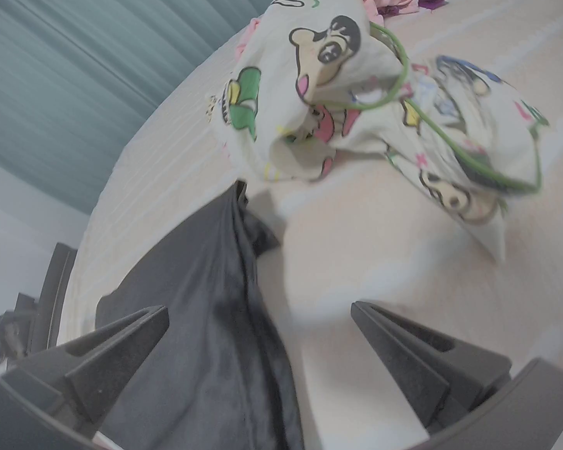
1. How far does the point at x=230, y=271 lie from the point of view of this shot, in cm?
12.6 cm, roughly.
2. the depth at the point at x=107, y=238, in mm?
394 mm.
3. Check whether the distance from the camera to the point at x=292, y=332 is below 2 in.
No.
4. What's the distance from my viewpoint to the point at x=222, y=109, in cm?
I'd say 17.7 cm.
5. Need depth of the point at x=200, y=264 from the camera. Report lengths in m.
About 0.141 m.
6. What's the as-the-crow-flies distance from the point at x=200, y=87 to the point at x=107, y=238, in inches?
My estimate is 20.3 in.
